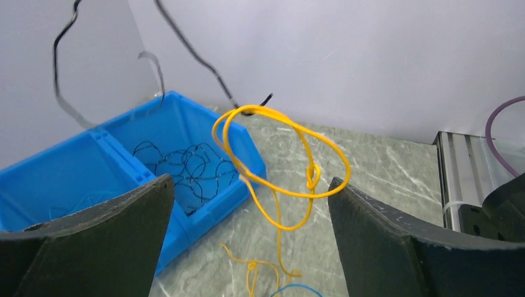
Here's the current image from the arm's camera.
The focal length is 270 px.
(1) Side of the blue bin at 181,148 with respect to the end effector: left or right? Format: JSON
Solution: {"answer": "left"}
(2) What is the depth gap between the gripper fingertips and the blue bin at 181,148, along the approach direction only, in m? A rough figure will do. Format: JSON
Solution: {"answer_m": 0.26}
